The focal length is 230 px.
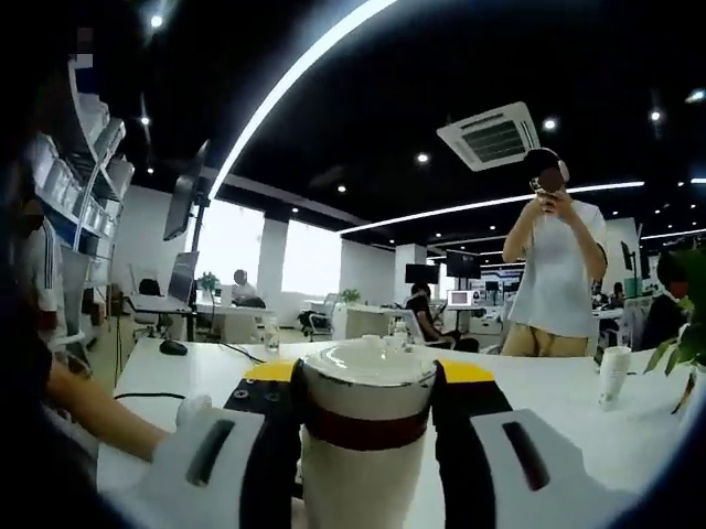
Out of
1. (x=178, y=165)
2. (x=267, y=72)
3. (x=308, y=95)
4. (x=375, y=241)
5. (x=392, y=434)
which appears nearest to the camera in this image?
(x=392, y=434)

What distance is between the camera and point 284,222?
483.9 centimetres

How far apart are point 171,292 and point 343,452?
1189 millimetres

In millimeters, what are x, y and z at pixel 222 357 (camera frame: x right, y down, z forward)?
(-459, 325, 597)

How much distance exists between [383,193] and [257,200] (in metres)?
2.526

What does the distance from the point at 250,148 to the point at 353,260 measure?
11.815 feet

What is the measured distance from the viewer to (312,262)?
5130mm

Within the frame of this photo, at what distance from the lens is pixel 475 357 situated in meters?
0.828

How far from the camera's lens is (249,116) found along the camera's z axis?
2.165 metres

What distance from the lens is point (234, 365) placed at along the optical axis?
0.560 m

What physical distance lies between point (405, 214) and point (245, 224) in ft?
10.817

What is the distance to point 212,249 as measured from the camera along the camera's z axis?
368.2 cm

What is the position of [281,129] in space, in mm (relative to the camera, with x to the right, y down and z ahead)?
(-1050, -1627, 2507)

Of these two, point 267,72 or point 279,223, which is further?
point 279,223

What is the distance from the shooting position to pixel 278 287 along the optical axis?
4509 millimetres

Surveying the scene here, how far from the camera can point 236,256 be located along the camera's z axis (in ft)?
13.214

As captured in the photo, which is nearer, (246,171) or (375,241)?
(246,171)
